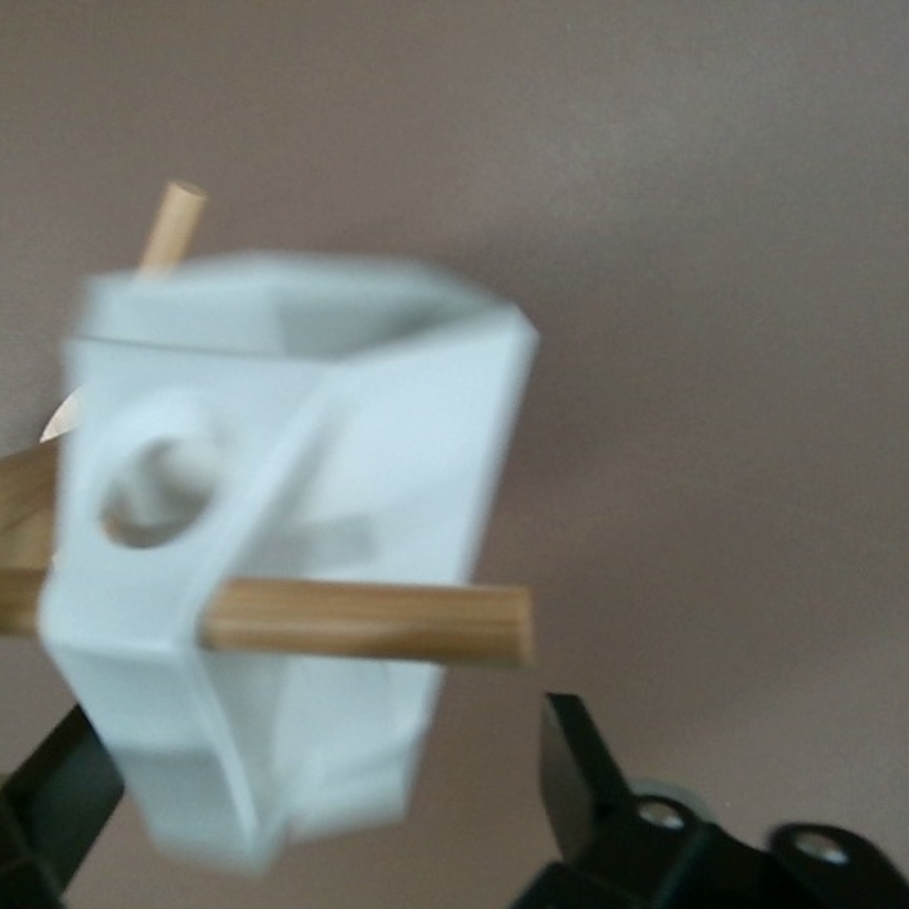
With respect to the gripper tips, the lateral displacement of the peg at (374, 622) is 1.0 cm right.
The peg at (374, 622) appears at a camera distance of 9.3 cm.
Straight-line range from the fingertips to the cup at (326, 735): 1.4 cm.
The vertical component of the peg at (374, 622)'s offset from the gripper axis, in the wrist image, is 4.8 cm up.
